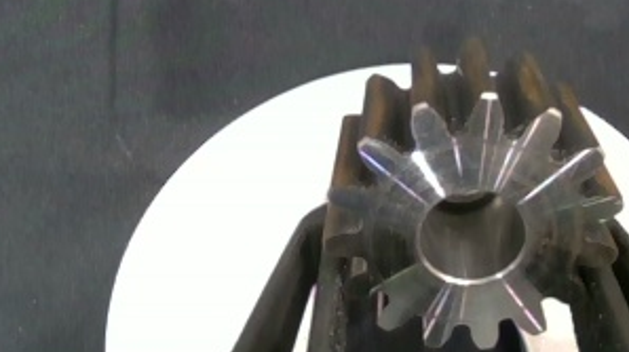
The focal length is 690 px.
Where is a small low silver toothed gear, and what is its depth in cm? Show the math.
Location: (494, 218)
Endpoints: (440, 113), (528, 332)
Size in pixels = √((528 − 440)² + (332 − 113)²) = 236 px
Physical size ≈ 3.6 cm
Distance from the camera = focal length × physical size ÷ size in pixels = 690 × 3.6 ÷ 236 = 10.5 cm
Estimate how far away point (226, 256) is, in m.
0.144
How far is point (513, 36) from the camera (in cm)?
14.1
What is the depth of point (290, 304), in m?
0.096
